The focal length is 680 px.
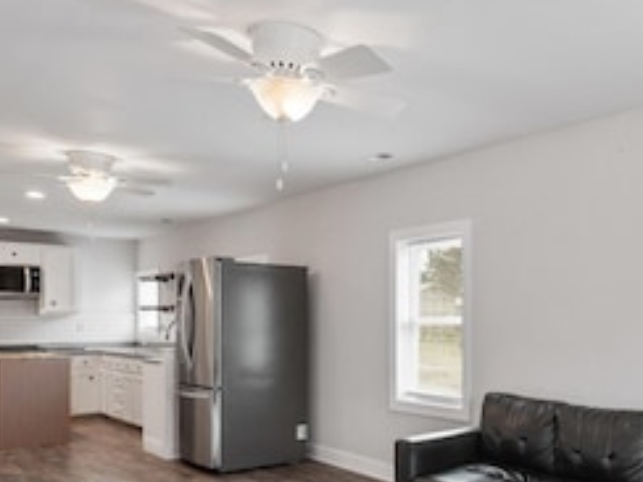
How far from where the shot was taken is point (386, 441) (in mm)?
5647

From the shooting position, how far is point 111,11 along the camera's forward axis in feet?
10.6

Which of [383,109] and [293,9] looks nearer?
[293,9]

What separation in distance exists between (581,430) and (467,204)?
2022 millimetres

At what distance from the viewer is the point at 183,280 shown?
6945 millimetres

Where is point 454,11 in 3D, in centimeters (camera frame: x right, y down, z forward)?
(56, -92, 287)

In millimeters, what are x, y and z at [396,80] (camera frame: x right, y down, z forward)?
(420, -808, 3676)

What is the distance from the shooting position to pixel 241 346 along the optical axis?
254 inches

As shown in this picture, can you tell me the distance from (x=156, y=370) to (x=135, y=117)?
341cm

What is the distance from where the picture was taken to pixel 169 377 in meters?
7.10

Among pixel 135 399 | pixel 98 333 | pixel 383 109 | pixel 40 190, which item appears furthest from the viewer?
pixel 98 333

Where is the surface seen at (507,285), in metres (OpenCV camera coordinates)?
(1.27, 0.30, 4.58)

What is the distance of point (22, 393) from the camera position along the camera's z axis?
8196 millimetres

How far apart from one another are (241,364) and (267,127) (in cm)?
247

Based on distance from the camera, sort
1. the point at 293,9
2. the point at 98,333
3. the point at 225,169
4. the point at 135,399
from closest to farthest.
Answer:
the point at 293,9 → the point at 225,169 → the point at 135,399 → the point at 98,333

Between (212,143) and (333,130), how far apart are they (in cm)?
98

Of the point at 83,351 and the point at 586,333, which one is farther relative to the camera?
the point at 83,351

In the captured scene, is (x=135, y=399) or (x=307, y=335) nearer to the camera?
(x=307, y=335)

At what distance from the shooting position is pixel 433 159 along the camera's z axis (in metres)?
5.31

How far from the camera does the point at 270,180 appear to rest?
6522 mm

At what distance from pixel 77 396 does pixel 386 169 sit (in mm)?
6420

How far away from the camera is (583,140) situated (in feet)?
13.3

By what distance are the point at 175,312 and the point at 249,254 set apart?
1.32 m
